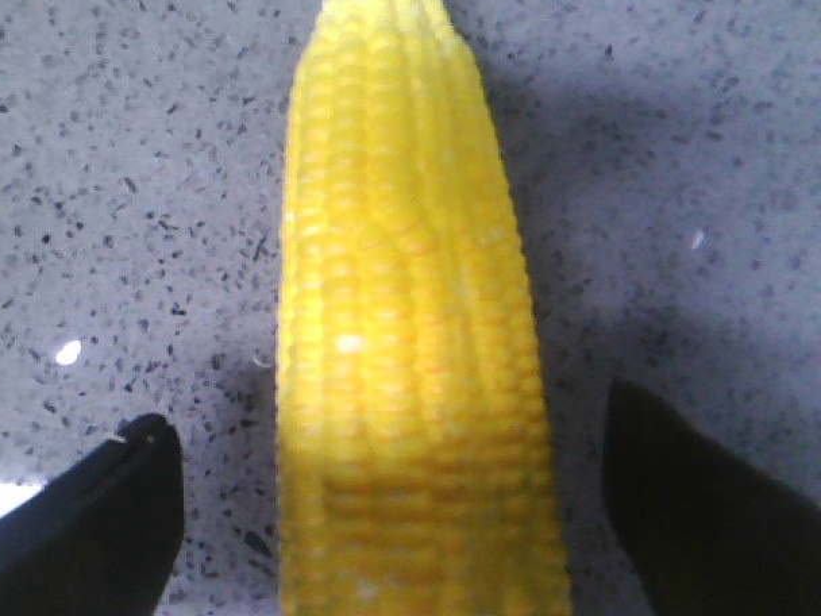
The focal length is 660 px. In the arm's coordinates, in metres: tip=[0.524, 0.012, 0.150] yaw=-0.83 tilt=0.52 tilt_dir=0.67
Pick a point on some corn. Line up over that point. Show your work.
Corn: at (417, 480)
Going straight down, the gripper lands at: (401, 458)
Offset right in the picture ≈ 0.001 m
Offset up in the picture ≈ -0.001 m
Picture right, in the arm's axes = (cos(yaw), sin(yaw)) = (cos(-0.83), sin(-0.83)) = (0.675, -0.738)
Picture up, in the arm's axes = (-sin(yaw), cos(yaw)) = (0.738, 0.675)
Move = offset right * picture right + offset up * picture up = 0.001 * (0.675, -0.738) + (-0.001) * (0.738, 0.675) = (0.000, -0.001) m
Goal = tip + move = (0.524, 0.012) + (0.000, -0.001) = (0.524, 0.011) m
Length of the move = sqrt(0.000^2 + (-0.001)^2) = 0.001 m
Lined up before the move (within 0.02 m)? 0.001 < 0.02, so yes
